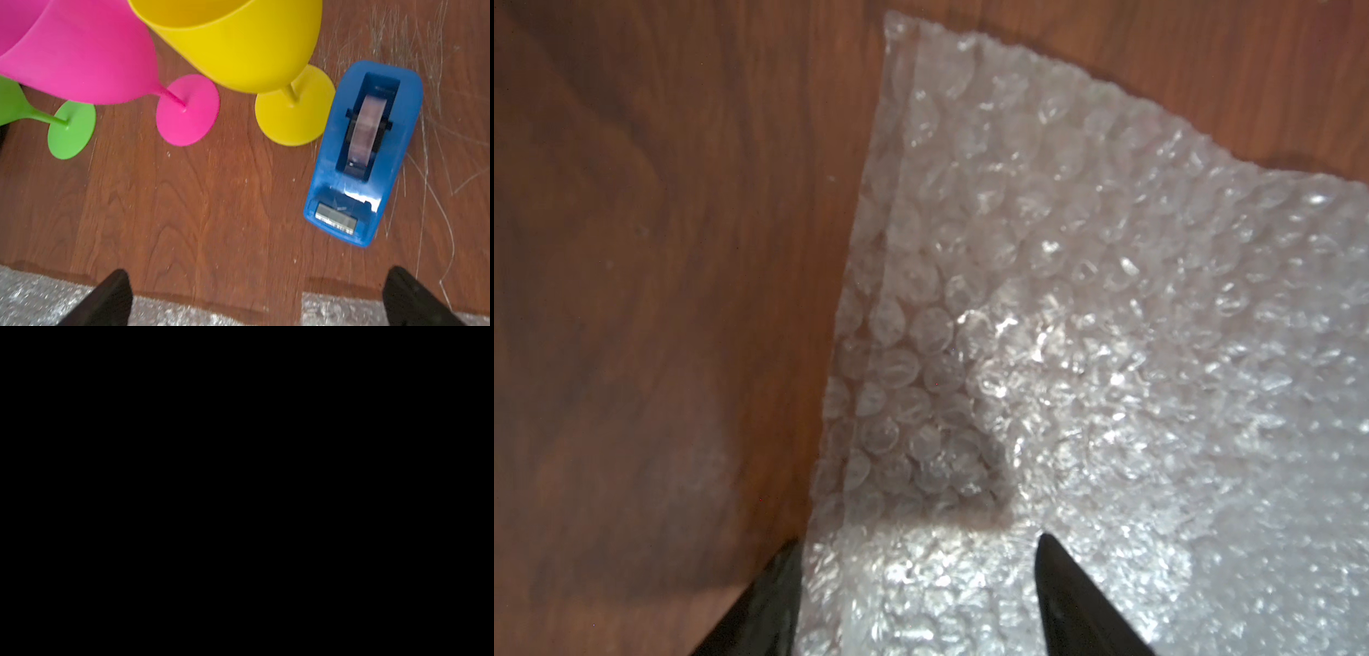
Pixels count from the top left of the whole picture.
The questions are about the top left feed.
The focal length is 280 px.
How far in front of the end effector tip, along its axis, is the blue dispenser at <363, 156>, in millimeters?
In the gripper's forward direction, the gap from the tips to the blue dispenser at <363, 156> measures 90 millimeters.
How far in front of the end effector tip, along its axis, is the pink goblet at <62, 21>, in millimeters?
In the gripper's forward direction, the gap from the tips to the pink goblet at <62, 21> measures 87 millimeters.
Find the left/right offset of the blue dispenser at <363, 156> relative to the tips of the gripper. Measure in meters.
The left/right displacement of the blue dispenser at <363, 156> relative to the tool tip is 0.064 meters to the right.
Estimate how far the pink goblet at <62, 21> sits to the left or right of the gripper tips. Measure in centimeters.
The side offset from the fingertips to the pink goblet at <62, 21> works out to 10.1 centimeters to the left.
